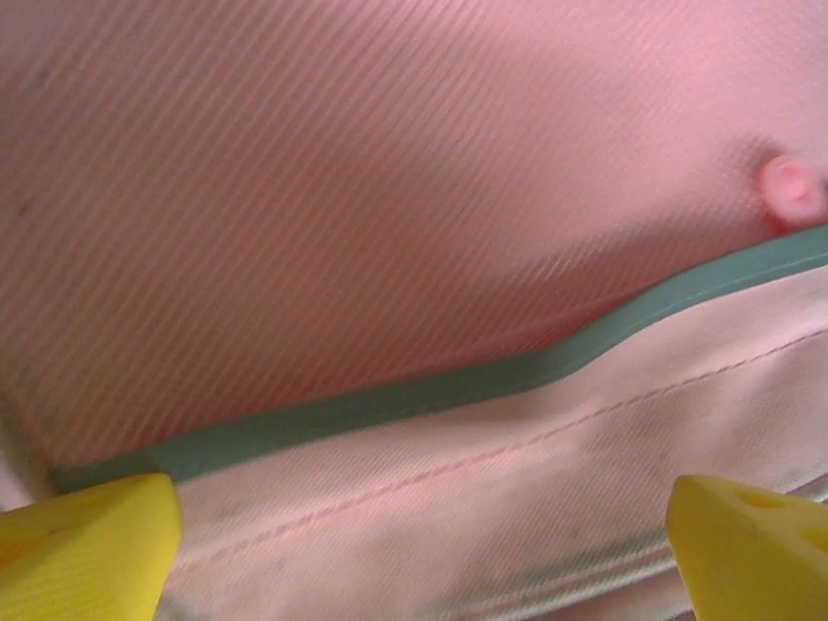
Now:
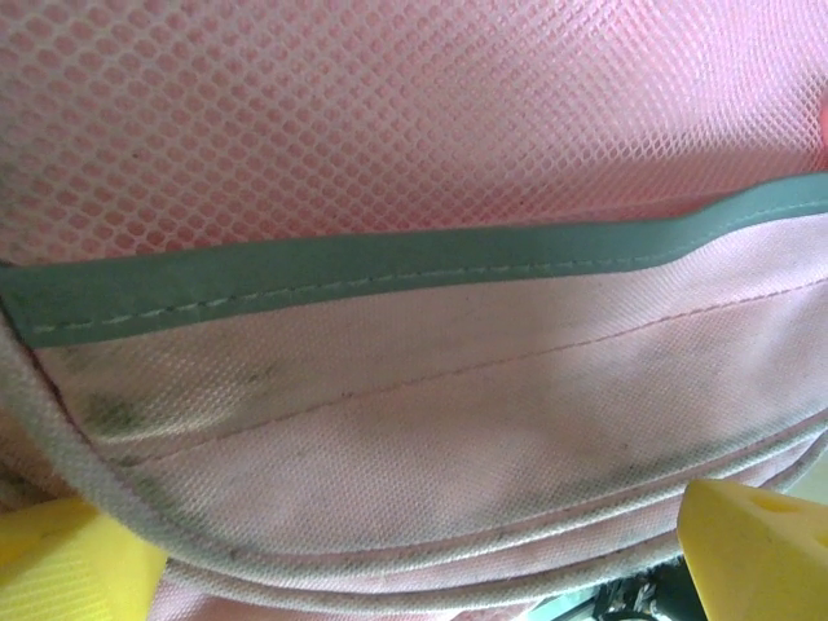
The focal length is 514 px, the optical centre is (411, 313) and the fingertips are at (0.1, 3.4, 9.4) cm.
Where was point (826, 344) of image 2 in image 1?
[800, 411]
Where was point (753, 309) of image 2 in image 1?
[702, 387]
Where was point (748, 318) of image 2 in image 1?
[697, 397]
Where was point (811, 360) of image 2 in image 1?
[785, 429]
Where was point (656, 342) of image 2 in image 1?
[597, 433]
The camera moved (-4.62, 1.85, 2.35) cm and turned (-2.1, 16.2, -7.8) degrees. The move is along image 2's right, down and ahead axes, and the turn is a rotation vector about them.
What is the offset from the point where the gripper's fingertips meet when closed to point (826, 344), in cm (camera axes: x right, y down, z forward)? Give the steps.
In image 1: (800, 411)
Lens distortion: small
Corrected for the turn = (800, 411) rotated by (2.1, -16.2, 7.8) degrees = (594, 414)
Parallax in x = 594 − 826 = -232 px
Pixels from centre = 594 − 411 = 183 px
Depth = (focal length × move right − pixels from centre × move ahead) ÷ parallax = (514 × (-4.62) − 183 × 2.35) ÷ (-232) = (-2374.68 − 430.05) ÷ (-232) = -2804.73 ÷ (-232) = 12.1 cm
Right of the camera = (x − centre x) × depth ÷ focal length = (826 − 411) × 12.1 ÷ 514 = 9.8 cm
Down from the camera = (y − centre y) × depth ÷ focal length = (344 − 313) × 12.1 ÷ 514 = 0.7 cm
From the fingertips = (right, down, depth) − fingertips = (9.8, 0.7, 12.1) − (0.1, 3.4, 9.4) = (9.7, -2.7, 2.7) cm
Would closing now pinch that exact spot? no
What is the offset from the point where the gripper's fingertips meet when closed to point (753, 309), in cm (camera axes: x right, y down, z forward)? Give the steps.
In image 1: (702, 387)
Lens distortion: small
Corrected for the turn = (702, 387) rotated by (2.1, -16.2, 7.8) degrees = (522, 387)
Parallax in x = 522 − 753 = -231 px
Pixels from centre = 522 − 411 = 111 px
Depth = (focal length × move right − pixels from centre × move ahead) ÷ parallax = (514 × (-4.62) − 111 × 2.35) ÷ (-231) = (-2374.68 − 260.85) ÷ (-231) = -2635.53 ÷ (-231) = 11.4 cm
Right of the camera = (x − centre x) × depth ÷ focal length = (753 − 411) × 11.4 ÷ 514 = 7.6 cm
Down from the camera = (y − centre y) × depth ÷ focal length = (309 − 313) × 11.4 ÷ 514 = -0.1 cm
From the fingertips = (right, down, depth) − fingertips = (7.6, -0.1, 11.4) − (0.1, 3.4, 9.4) = (7.5, -3.5, 2.0) cm
Would closing now pinch that exact spot? no
